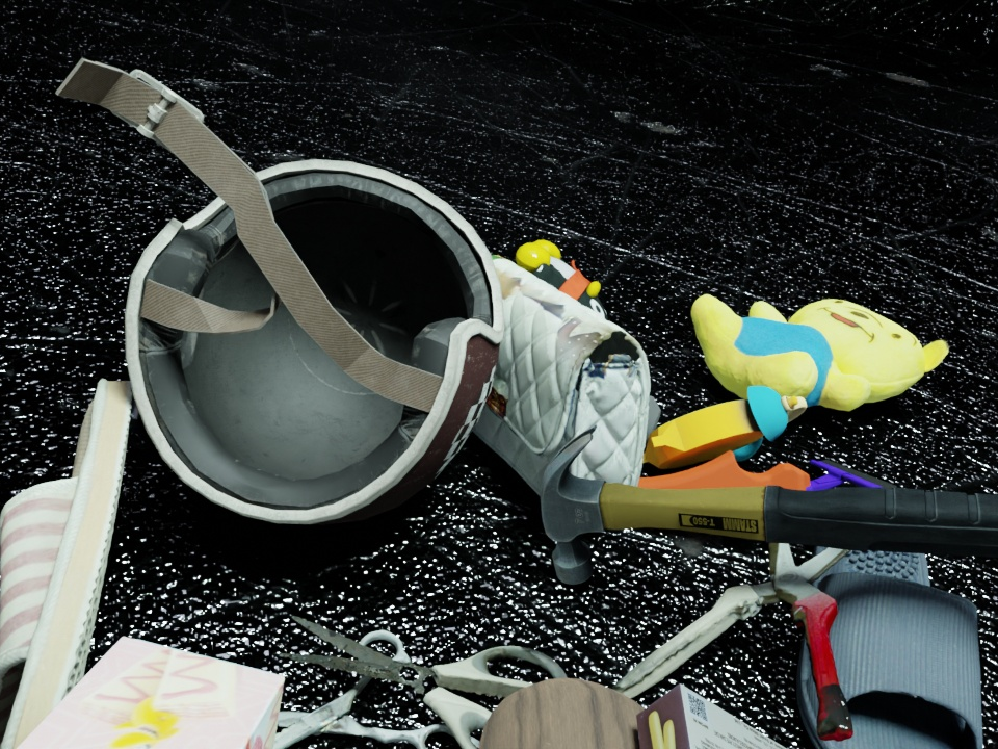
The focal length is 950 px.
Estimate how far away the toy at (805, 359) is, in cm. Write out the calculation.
Endpoints: (691, 320), (946, 356)
Actual size ~ 23.6 cm
Size in the image = sqrt((946 - 691)**2 + (356 - 320)**2) = 258 px
Depth = focal length * actual size / size in the image = 950 * 23.6 / 258 = 86.9 cm
